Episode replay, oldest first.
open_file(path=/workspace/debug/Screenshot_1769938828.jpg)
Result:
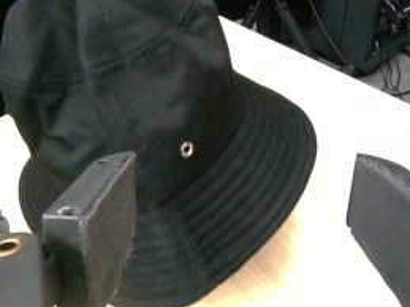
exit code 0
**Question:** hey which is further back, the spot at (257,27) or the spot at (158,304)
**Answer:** The spot at (257,27).

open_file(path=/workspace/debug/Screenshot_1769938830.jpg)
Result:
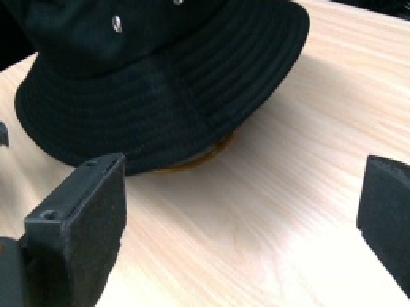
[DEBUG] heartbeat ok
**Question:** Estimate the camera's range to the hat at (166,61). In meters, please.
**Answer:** 0.208 metres.

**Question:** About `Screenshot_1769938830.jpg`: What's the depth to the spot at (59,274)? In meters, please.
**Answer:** 0.067 metres.

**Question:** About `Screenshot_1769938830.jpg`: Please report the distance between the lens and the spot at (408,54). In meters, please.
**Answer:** 0.374 metres.

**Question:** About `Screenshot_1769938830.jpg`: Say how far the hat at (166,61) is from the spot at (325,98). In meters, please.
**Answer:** 0.210 metres.

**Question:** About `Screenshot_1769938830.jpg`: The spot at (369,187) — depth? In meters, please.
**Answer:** 0.093 metres.

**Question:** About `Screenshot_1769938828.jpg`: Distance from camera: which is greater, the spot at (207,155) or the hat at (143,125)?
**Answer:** The spot at (207,155).

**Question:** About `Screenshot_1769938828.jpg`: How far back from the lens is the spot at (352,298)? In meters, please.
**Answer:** 0.292 metres.

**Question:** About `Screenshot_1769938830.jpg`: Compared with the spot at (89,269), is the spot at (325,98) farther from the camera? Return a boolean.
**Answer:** True

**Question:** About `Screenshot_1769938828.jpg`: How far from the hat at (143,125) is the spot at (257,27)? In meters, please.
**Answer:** 1.461 metres.

